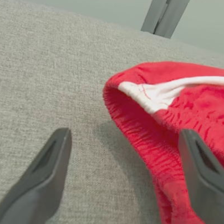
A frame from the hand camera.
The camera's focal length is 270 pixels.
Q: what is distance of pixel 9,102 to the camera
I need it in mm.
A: about 158 millimetres
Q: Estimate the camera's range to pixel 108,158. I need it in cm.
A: about 14.9 centimetres
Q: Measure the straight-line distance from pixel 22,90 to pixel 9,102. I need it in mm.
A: about 13 millimetres
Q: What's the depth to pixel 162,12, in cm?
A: about 59.6 centimetres
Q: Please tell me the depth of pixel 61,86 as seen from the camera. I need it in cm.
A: about 18.1 centimetres
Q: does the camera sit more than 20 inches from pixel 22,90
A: no
